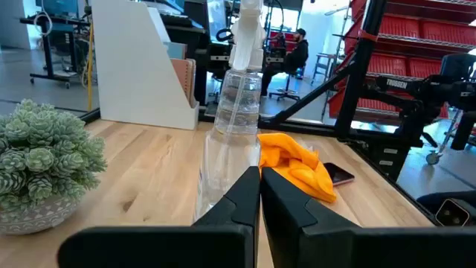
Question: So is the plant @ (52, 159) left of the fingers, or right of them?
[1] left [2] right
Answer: [1]

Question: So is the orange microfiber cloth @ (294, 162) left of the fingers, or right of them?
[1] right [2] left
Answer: [1]

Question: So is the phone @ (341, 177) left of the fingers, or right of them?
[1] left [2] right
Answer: [2]

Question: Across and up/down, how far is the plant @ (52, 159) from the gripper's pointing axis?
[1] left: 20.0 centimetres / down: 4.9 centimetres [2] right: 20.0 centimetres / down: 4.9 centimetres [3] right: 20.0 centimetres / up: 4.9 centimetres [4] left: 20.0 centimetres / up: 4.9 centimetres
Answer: [1]

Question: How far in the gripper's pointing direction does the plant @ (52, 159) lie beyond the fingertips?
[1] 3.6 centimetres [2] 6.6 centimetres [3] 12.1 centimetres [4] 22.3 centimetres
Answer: [3]

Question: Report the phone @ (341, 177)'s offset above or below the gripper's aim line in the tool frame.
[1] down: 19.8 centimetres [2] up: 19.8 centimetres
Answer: [1]

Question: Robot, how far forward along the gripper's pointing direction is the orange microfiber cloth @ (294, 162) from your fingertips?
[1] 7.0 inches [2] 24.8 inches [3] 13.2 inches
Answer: [3]

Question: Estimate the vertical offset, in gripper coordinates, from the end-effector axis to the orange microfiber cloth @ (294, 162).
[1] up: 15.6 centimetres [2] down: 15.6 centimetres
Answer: [2]

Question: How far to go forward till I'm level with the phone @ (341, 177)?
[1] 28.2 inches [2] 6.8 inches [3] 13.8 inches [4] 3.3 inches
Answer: [3]

